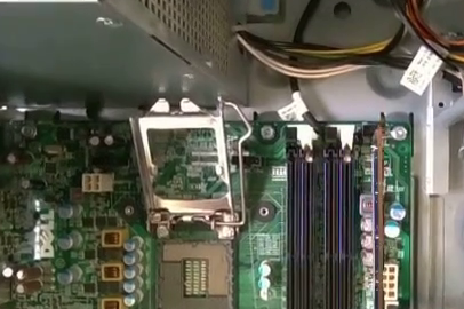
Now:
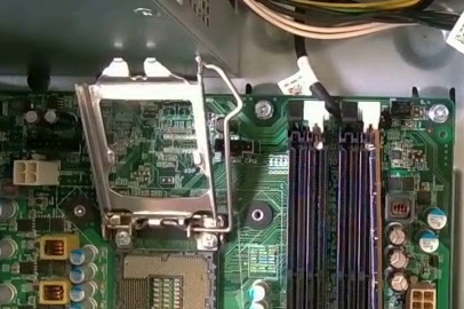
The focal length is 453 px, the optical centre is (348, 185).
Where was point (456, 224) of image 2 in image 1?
[415, 216]
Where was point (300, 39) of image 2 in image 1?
[293, 78]
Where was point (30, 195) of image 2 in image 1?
[91, 199]
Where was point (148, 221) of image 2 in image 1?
[181, 217]
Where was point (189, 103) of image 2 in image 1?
[211, 129]
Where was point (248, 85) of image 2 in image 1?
[255, 112]
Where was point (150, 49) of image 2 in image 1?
[184, 92]
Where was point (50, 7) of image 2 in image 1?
[126, 74]
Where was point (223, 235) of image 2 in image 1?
[238, 227]
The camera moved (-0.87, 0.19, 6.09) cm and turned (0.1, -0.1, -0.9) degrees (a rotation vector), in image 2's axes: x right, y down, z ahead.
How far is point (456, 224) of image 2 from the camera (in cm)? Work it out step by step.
Same point in image 1: (415, 216)
Lens distortion: small
Without the rotation = (415, 216) rotated by (-0.1, 0.1, 0.9) degrees = (415, 218)
Disparity in x = 415 − 456 = -41 px
Pixels from centre = 415 − 348 = 67 px
Depth = (focal length × move right − pixels from centre × move ahead) ÷ disparity = (453 × (-0.87) − 67 × 6.09) ÷ (-41) = (-394.11 − 408.03) ÷ (-41) = -802.14 ÷ (-41) = 19.6 cm
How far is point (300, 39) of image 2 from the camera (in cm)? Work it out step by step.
Same point in image 1: (293, 78)
Lens distortion: small
Without the rotation = (293, 78) rotated by (-0.1, 0.1, 0.9) degrees = (296, 78)
Disparity in y = 78 − 39 = 39 px
Pixels from centre = 78 − 185 = -107 px
Depth = (focal length × move down − pixels from centre × move ahead) ÷ disparity = (453 × 0.19 − (-107) × 6.09) ÷ 39 = (86.07 − (-651.63)) ÷ 39 = 737.7 ÷ 39 = 18.9 cm
